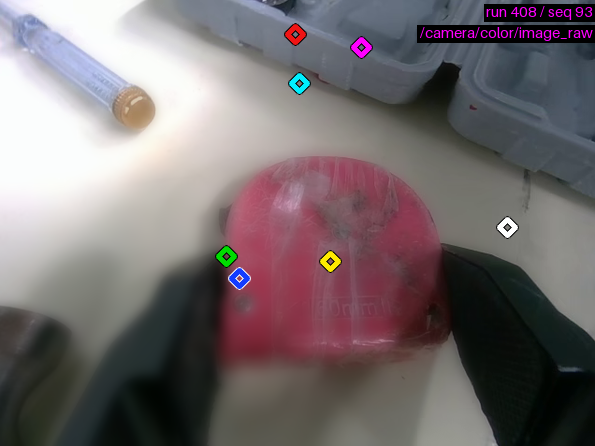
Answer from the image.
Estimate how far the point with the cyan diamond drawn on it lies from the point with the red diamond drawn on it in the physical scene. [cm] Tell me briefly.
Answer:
Estimated: 2.0 cm.
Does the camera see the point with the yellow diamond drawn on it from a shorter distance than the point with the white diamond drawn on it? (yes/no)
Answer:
yes
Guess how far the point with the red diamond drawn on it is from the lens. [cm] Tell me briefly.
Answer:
About 13.2 cm from the camera.
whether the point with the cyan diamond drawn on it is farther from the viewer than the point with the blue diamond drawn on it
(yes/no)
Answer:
yes
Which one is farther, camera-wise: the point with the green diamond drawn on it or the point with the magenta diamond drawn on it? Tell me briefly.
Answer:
Looks like the point with the magenta diamond drawn on it.
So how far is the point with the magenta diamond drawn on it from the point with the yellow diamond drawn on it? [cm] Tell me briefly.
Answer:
About 8.2 cm, straight-line.
